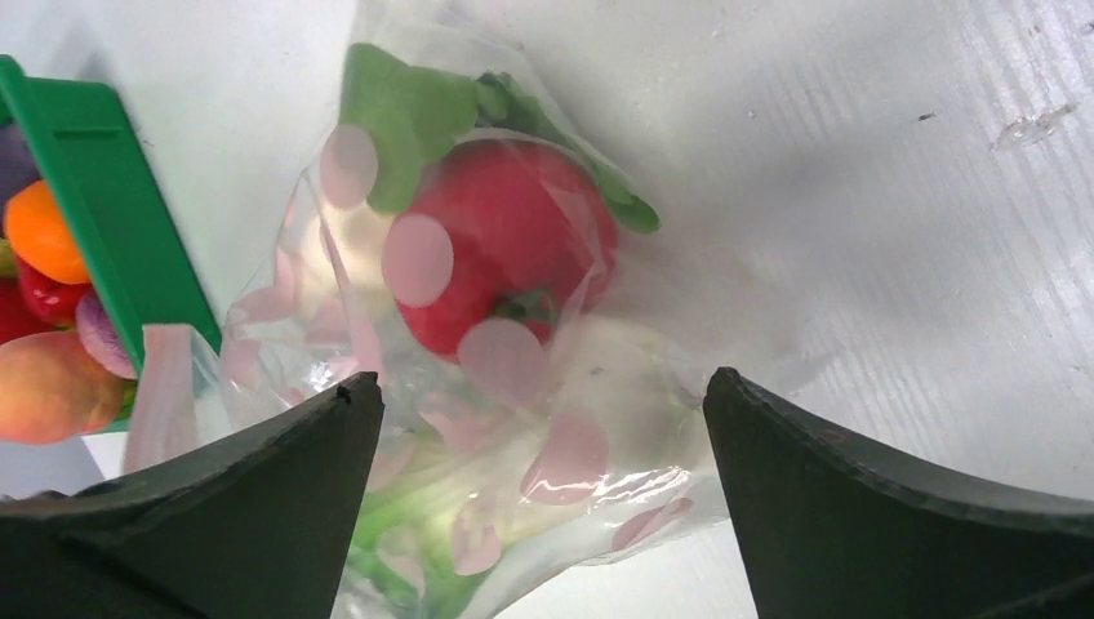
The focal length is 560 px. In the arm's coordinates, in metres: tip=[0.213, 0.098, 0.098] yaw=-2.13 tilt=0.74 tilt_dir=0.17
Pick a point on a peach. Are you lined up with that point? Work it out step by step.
Peach: at (62, 393)
Going straight down, the gripper lands at: (654, 284)
Error right in the image ≈ -0.365 m
Error up in the image ≈ -0.115 m
Image right, in the arm's axes = (cos(yaw), sin(yaw)) = (cos(-2.13), sin(-2.13)) = (-0.531, -0.848)
Image up, in the arm's axes = (-sin(yaw), cos(yaw)) = (0.848, -0.531)
Move = error right × image right + error up × image up = -0.365 × (-0.531, -0.848) + (-0.115) × (0.848, -0.531) = (0.096, 0.371) m
Goal = tip + move = (0.213, 0.098) + (0.096, 0.371) = (0.309, 0.469) m
Length of the move = √(0.096² + 0.371²) = 0.383 m
Lined up (within 0.02 m)? 0.383 ≥ 0.02, so no
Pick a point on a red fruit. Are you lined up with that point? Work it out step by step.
Red fruit: at (50, 297)
Going straight down, the gripper lands at: (654, 284)
Error right in the image ≈ -0.420 m
Error up in the image ≈ -0.066 m
Image right, in the arm's axes = (cos(yaw), sin(yaw)) = (cos(-2.13), sin(-2.13)) = (-0.531, -0.848)
Image up, in the arm's axes = (-sin(yaw), cos(yaw)) = (0.848, -0.531)
Move = error right × image right + error up × image up = -0.420 × (-0.531, -0.848) + (-0.066) × (0.848, -0.531) = (0.167, 0.391) m
Goal = tip + move = (0.213, 0.098) + (0.167, 0.391) = (0.380, 0.489) m
Length of the move = √(0.167² + 0.391²) = 0.425 m
Lined up (within 0.02 m)? 0.425 ≥ 0.02, so no
